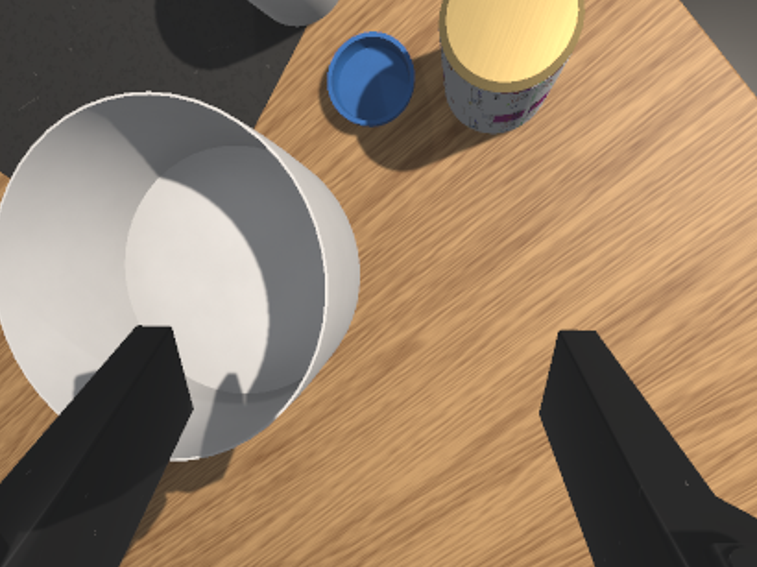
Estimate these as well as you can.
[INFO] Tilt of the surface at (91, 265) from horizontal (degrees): 86°
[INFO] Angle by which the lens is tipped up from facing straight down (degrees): 10°
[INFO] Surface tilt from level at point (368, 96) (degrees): 0°
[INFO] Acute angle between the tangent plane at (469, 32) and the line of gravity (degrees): 90°
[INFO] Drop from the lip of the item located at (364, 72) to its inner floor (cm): 1.4 cm
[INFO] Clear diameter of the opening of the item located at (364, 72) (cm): 5.8 cm
